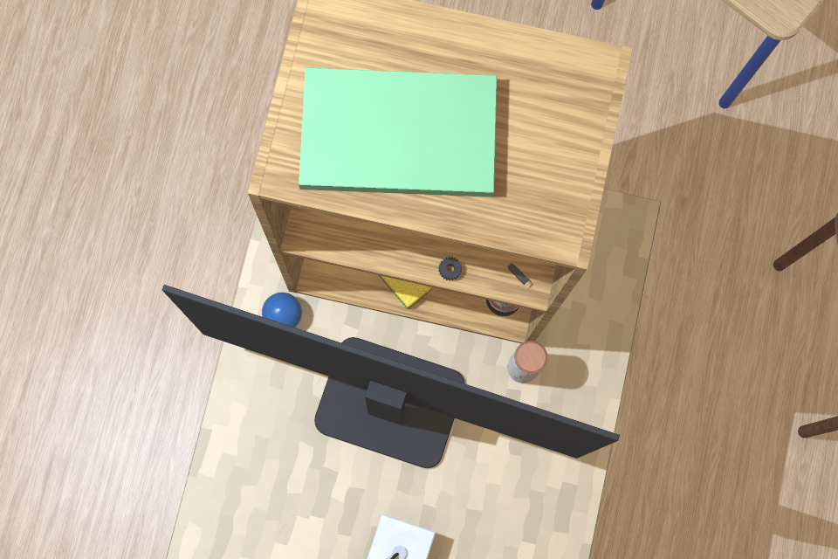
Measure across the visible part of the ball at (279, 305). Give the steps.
Actual span ≈ 6.3 cm
Edge pixels: (265, 301), (301, 313)
Span in the image = √((301 − 265)² + (313 − 301)²) = 38 px
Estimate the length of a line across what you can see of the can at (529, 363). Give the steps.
Actual span ≈ 5.0 cm
Edge pixels: (516, 350), (538, 373)
Span in the image = √((538 − 516)² + (373 − 350)²) = 32 px
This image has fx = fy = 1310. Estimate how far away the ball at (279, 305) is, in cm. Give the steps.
Depth = focal length × actual span ÷ span in the image = 1310 × 6.3 ÷ 38 = 217.2 cm
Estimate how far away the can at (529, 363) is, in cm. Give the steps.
Depth = focal length × actual span ÷ span in the image = 1310 × 5.0 ÷ 32 = 204.7 cm
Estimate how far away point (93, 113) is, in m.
3.024
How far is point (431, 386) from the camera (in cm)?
174.2
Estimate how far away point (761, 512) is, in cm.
287.9
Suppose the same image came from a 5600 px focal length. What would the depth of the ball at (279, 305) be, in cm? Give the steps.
Depth = focal length × actual span ÷ span in the image = 5600 × 6.3 ÷ 38 = 928.4 cm
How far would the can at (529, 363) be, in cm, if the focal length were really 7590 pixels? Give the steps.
Depth = focal length × actual span ÷ span in the image = 7590 × 5.0 ÷ 32 = 1185.9 cm
